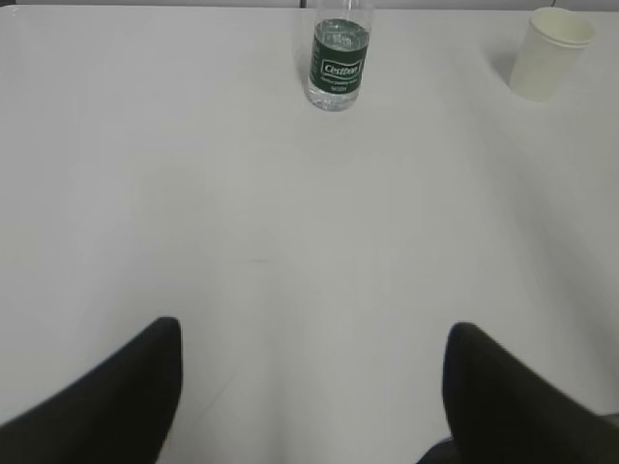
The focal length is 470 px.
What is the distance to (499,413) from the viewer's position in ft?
0.296

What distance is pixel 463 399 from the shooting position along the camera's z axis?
0.351 feet

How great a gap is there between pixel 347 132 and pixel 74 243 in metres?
0.292

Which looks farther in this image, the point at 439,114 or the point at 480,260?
the point at 439,114

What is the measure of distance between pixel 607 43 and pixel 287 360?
65.4cm

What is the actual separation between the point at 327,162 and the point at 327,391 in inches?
9.22

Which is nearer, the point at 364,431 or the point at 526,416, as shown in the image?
the point at 526,416

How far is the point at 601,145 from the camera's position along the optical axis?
0.538 m

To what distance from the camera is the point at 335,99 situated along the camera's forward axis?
534mm

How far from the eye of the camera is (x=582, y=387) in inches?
14.15

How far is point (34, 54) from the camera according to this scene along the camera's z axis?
0.575 meters

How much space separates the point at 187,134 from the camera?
505mm

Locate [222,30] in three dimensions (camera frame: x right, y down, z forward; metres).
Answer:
(-0.115, -0.247, 0.637)

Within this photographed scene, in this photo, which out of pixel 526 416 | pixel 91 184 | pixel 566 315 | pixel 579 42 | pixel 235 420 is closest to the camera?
pixel 526 416

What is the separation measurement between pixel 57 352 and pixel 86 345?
2.0 centimetres

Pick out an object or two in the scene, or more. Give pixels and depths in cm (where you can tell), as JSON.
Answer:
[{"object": "water bottle", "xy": [338, 63]}, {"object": "white desk", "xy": [194, 192], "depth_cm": 45.5}]

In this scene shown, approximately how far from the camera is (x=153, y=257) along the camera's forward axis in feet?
1.333

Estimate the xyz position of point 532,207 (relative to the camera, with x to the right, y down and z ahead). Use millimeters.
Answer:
(219, -9, 472)
